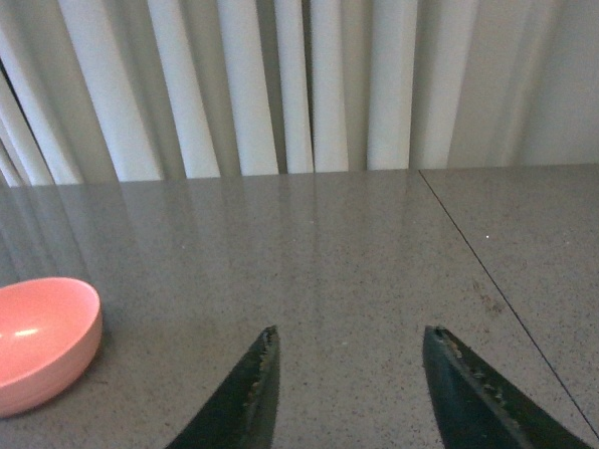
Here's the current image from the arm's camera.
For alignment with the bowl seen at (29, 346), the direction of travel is left.
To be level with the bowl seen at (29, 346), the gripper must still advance 7.6 in.
